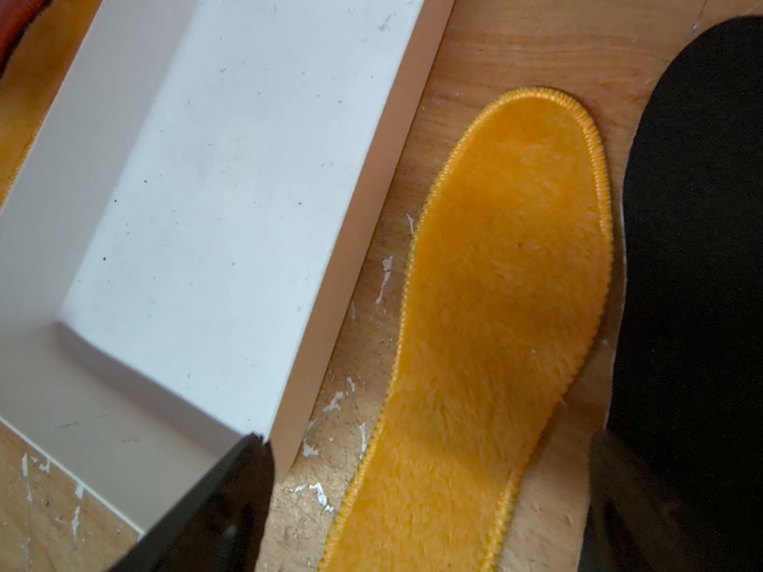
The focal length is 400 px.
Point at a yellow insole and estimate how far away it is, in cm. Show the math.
Location: (512, 249)
Opposite edges: (400, 331), (571, 380)
Apparent size = √((571 - 400)² + (380 - 331)²) = 178 px
Physical size ≈ 7.0 cm
Distance = focal length × physical size / apparent size = 400 × 7.0 / 178 = 15.7 cm
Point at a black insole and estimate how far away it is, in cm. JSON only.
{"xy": [757, 227], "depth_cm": 14.2}
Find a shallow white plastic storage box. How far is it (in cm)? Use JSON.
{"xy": [148, 316], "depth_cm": 20.8}
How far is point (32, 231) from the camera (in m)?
0.21
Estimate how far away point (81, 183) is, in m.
0.22
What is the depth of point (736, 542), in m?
0.12
